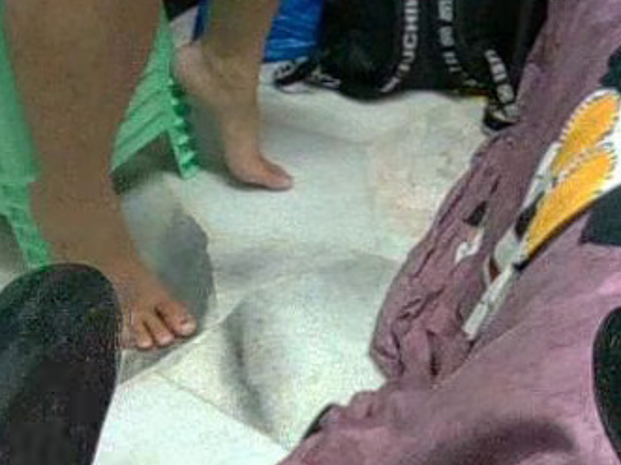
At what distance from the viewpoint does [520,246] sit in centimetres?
43.4

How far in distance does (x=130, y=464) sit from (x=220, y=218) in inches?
15.44

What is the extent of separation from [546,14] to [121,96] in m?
0.796

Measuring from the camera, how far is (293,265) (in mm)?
966

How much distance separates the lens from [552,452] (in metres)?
0.244

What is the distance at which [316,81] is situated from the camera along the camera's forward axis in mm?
1346

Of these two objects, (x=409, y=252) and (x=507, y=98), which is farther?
(x=507, y=98)

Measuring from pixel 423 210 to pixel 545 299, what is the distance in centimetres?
72.0

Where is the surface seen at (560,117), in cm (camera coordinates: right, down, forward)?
(18.8, -8.6, 58.1)

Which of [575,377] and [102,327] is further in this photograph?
[575,377]

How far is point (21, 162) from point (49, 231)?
0.280 ft

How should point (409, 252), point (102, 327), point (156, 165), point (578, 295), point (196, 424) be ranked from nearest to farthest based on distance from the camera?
1. point (102, 327)
2. point (578, 295)
3. point (196, 424)
4. point (409, 252)
5. point (156, 165)

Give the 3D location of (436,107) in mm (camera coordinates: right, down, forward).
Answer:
(208, -206, 1285)

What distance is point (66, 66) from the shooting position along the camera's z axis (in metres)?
0.642

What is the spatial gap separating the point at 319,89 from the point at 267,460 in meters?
0.762

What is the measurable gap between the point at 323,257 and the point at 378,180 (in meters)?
0.190

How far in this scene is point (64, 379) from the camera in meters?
0.080

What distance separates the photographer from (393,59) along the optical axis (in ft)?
4.099

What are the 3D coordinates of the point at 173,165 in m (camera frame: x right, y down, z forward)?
(-0.204, -0.098, 1.151)

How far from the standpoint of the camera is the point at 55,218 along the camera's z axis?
0.801 meters

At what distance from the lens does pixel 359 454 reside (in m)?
0.642

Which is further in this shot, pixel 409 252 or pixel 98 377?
pixel 409 252

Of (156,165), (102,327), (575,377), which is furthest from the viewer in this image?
(156,165)
